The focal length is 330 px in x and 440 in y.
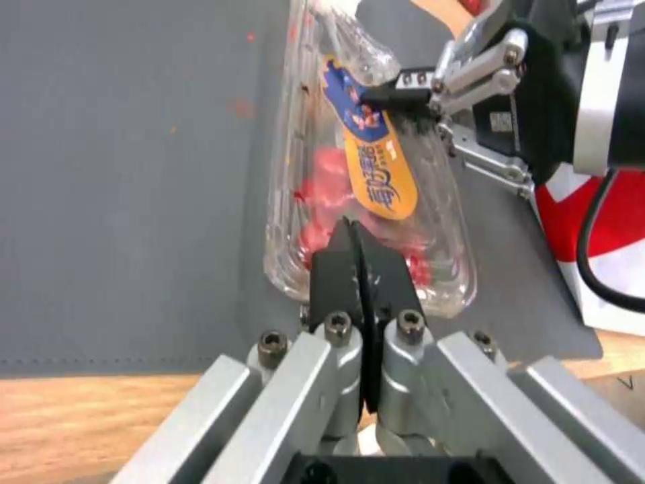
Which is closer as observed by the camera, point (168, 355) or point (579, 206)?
point (168, 355)

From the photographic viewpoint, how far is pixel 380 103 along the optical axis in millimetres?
215

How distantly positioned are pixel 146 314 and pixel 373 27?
1.058 ft

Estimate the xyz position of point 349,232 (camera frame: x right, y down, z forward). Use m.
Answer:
(0.012, -0.004, 0.140)

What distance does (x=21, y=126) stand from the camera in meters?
0.134

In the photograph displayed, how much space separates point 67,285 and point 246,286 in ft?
0.224

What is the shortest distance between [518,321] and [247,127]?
8.96 inches

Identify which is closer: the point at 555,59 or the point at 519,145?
the point at 555,59

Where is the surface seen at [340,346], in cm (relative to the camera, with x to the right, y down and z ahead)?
(0.5, 2.1, 9.1)

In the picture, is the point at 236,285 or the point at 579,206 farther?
the point at 579,206

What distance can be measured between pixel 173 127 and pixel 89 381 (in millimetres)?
101

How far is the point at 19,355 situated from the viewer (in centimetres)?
10.5

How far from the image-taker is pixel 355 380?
3.64 inches

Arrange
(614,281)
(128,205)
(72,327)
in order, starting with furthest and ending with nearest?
(614,281) > (128,205) > (72,327)

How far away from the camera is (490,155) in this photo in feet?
0.627

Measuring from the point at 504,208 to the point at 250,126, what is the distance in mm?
257

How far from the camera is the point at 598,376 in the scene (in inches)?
10.96

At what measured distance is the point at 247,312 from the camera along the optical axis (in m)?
0.150

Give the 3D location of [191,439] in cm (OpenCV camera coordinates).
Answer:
(-2.6, 2.9, 6.5)

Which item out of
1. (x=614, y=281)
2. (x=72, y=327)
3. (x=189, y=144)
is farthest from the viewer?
(x=614, y=281)

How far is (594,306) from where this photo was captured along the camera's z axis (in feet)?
0.957

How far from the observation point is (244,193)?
17.6 centimetres

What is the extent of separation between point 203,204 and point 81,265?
54mm
